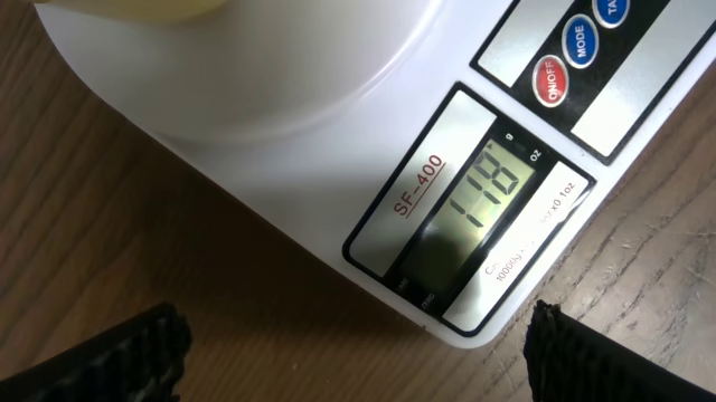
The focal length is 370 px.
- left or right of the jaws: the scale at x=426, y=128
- right
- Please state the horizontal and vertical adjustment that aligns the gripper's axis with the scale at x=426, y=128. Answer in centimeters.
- Move the gripper 2.2 cm right and 4.2 cm up.
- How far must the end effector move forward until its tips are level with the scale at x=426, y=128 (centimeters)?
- Still 4.4 cm.
